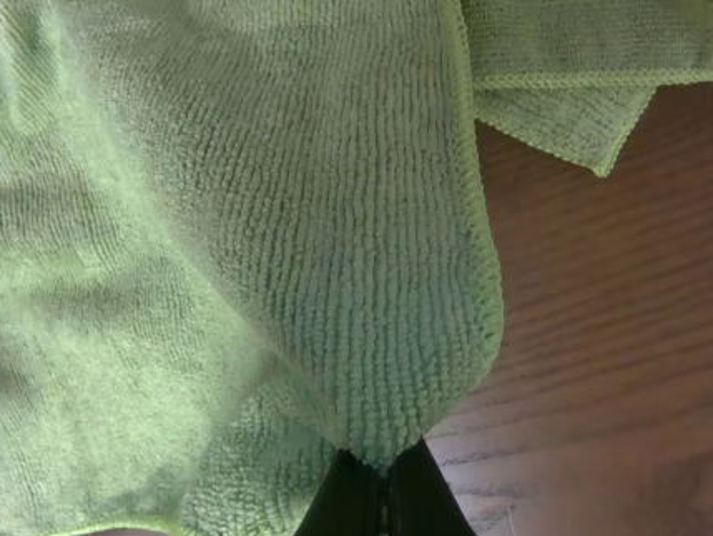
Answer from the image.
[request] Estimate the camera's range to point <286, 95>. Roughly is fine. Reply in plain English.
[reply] It's about 142 millimetres away.
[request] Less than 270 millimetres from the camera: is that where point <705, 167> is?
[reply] Yes.
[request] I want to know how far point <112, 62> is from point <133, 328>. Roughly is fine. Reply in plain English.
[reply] Estimated: 88 millimetres.
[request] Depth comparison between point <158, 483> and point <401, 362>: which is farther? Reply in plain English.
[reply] Point <158, 483>, I'd say.
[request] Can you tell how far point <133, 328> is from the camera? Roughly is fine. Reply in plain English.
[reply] It's about 193 millimetres away.
